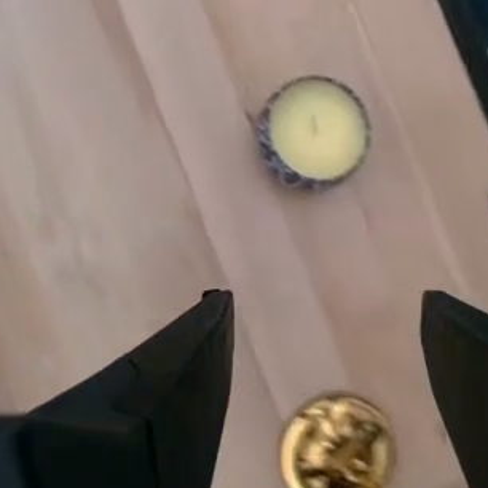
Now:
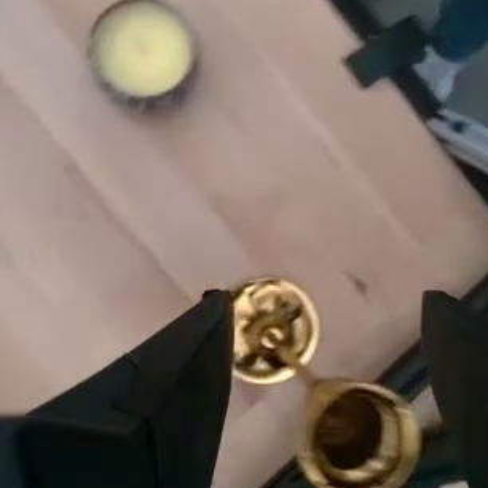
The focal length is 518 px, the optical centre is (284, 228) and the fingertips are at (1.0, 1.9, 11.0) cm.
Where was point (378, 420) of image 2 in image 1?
out of view
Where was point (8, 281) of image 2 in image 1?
[89, 314]
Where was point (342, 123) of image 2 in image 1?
[472, 258]
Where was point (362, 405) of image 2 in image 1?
out of view
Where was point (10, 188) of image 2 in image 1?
[127, 221]
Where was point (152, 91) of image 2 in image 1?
[312, 174]
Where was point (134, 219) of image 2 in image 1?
[241, 291]
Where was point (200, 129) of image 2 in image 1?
[334, 220]
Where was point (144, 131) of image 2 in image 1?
[280, 205]
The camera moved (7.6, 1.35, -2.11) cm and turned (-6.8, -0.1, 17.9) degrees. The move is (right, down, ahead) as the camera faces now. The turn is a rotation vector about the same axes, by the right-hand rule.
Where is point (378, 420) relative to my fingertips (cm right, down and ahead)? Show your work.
Match in image 1: out of view, so can't triangulate
Depth by eye ≈ 15.1 cm
Right of the camera = (x - centre x) * depth / focal length = (378 - 284) * 15.1 / 518 = 2.7 cm
Down from the camera = (y - centre y) * depth / focal length = (420 - 228) * 15.1 / 518 = 5.6 cm
From the fingertips = (right, down, depth) - fingertips = (2.7, 5.6, 15.1) - (1.0, 1.9, 11.0) = (1.7, 3.7, 4.1) cm
Between the fingers? no
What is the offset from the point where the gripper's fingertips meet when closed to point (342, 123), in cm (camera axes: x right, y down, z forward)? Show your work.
Match in image 1: (472, 258)
Lens distortion: small
Without the rotation = (472, 258) rotated by (6.8, 0.1, -17.9) degrees = (465, 138)
Parallax in x = 465 - 342 = 123 px
Pixels from centre = 465 - 284 = 181 px
Depth = (focal length * move right - pixels from centre * move ahead) / parallax = (518 * 7.6 - 181 * (-2.11)) / 123 = (3936.8 - (-381.91)) / 123 = 4318.71 / 123 = 35.1 cm
Right of the camera = (x - centre x) * depth / focal length = (342 - 284) * 35.1 / 518 = 3.9 cm
Down from the camera = (y - centre y) * depth / focal length = (123 - 228) * 35.1 / 518 = -7.1 cm
From the fingertips = (right, down, depth) - fingertips = (3.9, -7.1, 35.1) - (1.0, 1.9, 11.0) = (2.9, -9.0, 24.1) cm
Between the fingers? no
